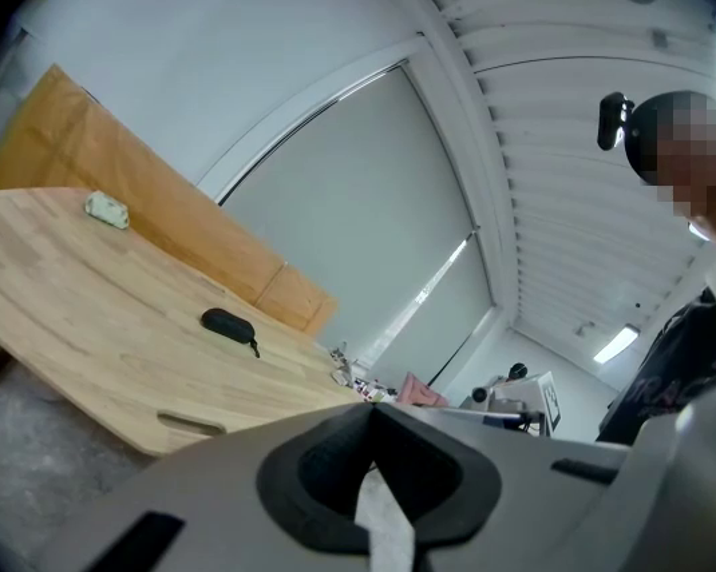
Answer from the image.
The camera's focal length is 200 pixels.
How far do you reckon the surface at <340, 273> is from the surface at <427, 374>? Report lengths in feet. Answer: ~7.2 ft
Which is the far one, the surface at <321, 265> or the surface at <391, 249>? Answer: The surface at <391, 249>.
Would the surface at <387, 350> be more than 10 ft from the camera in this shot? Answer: No.
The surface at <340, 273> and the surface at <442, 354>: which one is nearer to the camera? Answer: The surface at <340, 273> is closer to the camera.
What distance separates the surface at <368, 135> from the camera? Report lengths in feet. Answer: Close to 3.8 ft.
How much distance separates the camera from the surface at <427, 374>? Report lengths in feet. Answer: Its depth is about 8.7 ft.
